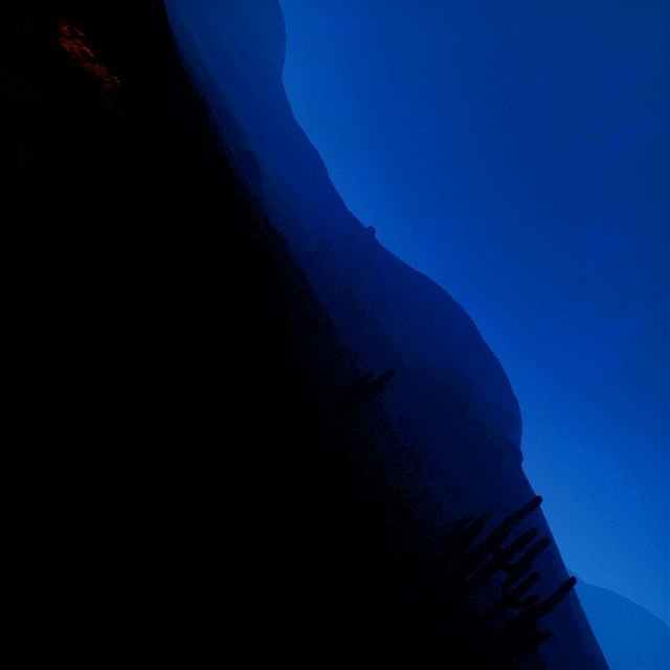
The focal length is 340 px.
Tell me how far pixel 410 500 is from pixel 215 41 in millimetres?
100446

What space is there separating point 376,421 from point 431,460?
19663mm

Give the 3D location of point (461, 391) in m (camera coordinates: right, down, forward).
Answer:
(22.36, 9.93, 59.38)

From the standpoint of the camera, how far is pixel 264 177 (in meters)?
66.7

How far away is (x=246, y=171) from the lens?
47.6 m

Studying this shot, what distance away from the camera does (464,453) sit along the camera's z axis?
156 feet

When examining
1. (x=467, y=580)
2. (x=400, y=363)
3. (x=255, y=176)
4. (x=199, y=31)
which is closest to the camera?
(x=467, y=580)

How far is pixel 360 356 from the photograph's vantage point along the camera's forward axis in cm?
4950

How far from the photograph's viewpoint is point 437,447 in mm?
45469

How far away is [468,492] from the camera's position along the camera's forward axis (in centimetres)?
4272

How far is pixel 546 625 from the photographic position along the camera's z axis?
1344 inches

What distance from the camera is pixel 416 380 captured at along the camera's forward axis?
56.4 metres

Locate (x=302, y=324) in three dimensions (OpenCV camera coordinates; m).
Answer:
(-2.29, -0.76, 23.23)

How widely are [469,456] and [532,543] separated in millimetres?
11736

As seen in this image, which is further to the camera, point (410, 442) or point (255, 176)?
point (255, 176)

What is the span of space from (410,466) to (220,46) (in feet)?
322

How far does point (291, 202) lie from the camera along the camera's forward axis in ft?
256

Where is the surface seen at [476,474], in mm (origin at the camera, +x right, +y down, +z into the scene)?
(19571, 19282, 46219)

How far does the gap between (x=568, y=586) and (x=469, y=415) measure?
4657cm

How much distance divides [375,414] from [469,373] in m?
56.3

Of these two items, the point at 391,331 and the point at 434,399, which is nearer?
the point at 434,399

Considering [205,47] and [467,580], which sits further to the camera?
[205,47]

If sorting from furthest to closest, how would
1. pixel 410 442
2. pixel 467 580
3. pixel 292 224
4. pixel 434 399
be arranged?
1. pixel 292 224
2. pixel 434 399
3. pixel 410 442
4. pixel 467 580
